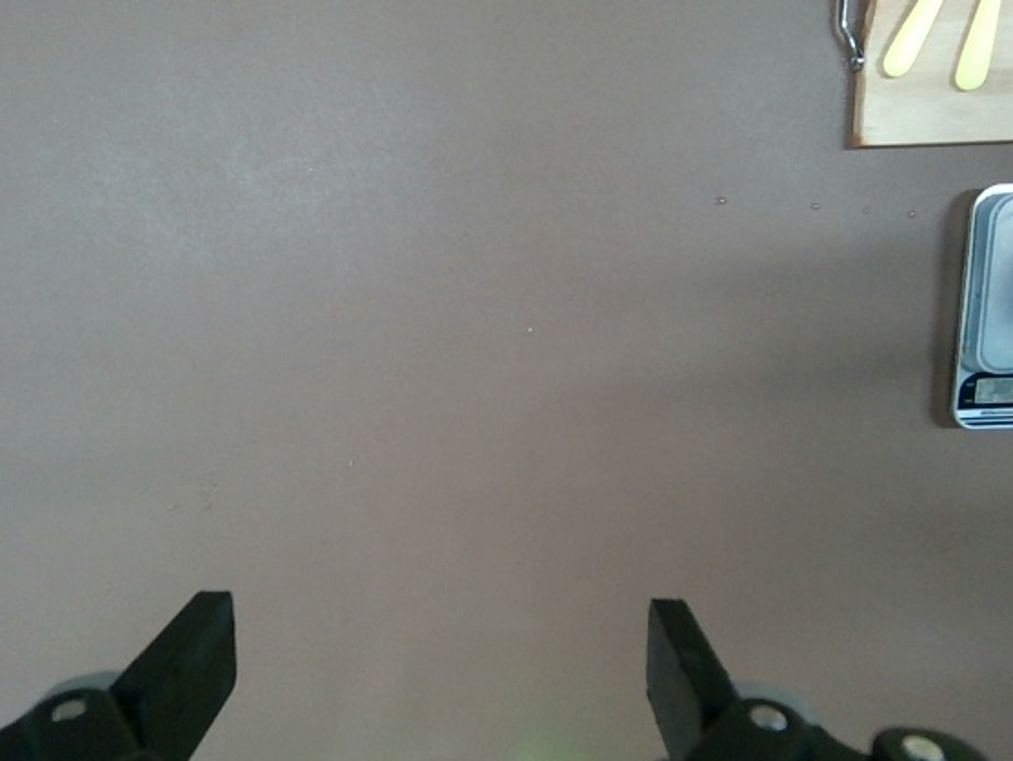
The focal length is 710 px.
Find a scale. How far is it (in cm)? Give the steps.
Position in the image: (1008, 302)
Edges: (1006, 184), (1006, 427)
Size in pixels = 427 − 184 = 243 px
Actual size ≈ 20.4 cm
Distance from the camera = focal length × actual size ÷ size in pixels = 710 × 20.4 ÷ 243 = 59.6 cm
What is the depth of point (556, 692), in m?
0.681
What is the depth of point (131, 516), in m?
0.647
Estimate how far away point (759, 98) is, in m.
0.562
